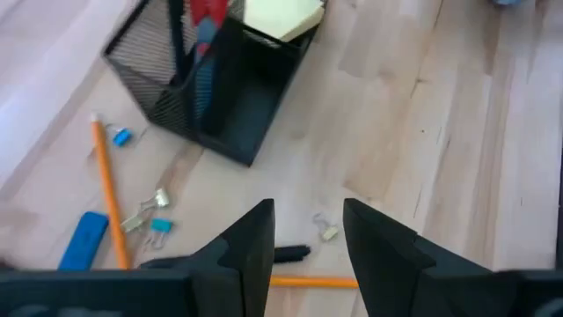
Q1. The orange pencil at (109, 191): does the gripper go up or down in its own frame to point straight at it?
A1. down

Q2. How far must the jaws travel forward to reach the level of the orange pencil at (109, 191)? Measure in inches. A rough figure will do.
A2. approximately 5 inches

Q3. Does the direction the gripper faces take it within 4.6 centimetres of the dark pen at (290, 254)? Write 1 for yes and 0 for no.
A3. 0

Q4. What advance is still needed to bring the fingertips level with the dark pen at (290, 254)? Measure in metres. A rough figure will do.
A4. approximately 0.11 metres

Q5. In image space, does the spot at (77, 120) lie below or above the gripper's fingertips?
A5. above

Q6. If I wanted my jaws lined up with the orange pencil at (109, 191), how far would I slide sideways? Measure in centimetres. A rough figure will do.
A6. 16 centimetres to the left

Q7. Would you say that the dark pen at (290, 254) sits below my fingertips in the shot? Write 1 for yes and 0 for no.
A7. 1

